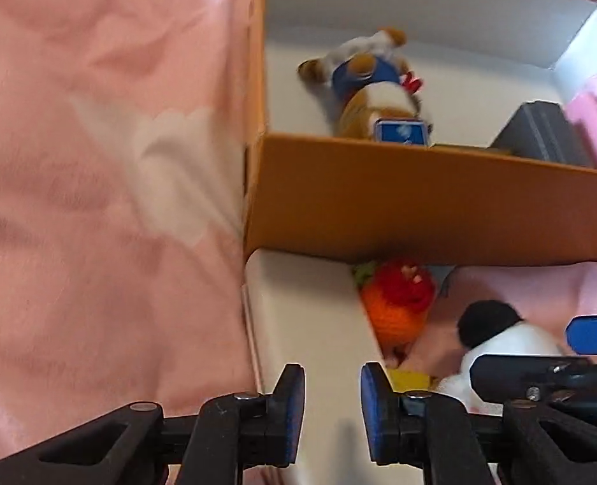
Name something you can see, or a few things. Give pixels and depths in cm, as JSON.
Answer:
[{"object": "white box", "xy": [309, 340], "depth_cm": 23.6}]

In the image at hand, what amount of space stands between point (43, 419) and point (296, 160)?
0.14 metres

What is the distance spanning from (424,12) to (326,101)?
0.421 ft

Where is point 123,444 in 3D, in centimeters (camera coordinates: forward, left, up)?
(7.4, 3.1, -3.4)

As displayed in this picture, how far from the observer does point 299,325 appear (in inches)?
9.50

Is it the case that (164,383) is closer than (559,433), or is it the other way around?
(559,433)

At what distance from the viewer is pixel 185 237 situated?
26.4cm

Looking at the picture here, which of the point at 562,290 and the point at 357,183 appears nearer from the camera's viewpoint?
the point at 357,183

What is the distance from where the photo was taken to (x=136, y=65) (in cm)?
30.4

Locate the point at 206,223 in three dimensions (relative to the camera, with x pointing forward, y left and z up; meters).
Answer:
(0.275, 0.054, 0.011)

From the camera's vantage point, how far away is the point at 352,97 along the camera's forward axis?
285mm

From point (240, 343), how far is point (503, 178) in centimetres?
15.6

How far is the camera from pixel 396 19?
1.230ft

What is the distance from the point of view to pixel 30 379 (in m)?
0.15

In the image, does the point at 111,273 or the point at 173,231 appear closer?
the point at 111,273

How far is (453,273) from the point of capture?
304 millimetres

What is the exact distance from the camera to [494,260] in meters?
0.30

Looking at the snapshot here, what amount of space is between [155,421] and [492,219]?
0.713ft
